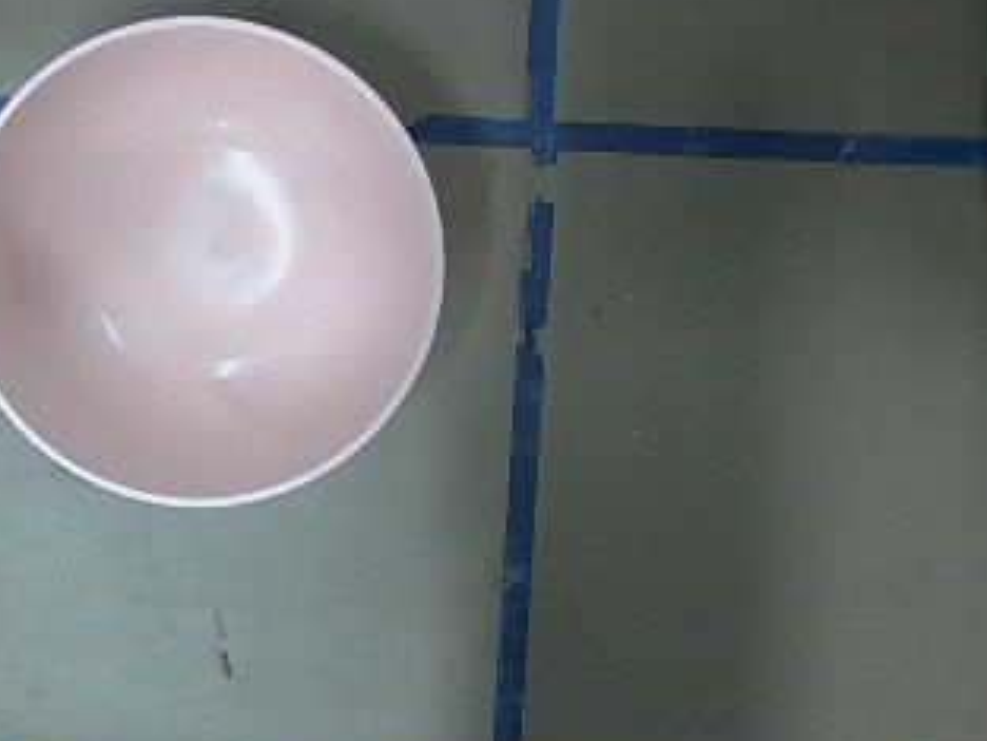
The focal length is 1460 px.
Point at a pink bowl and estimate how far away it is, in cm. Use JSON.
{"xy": [197, 232], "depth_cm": 50.5}
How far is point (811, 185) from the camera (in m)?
0.505
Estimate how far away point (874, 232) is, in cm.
50.6
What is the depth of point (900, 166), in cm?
50.4
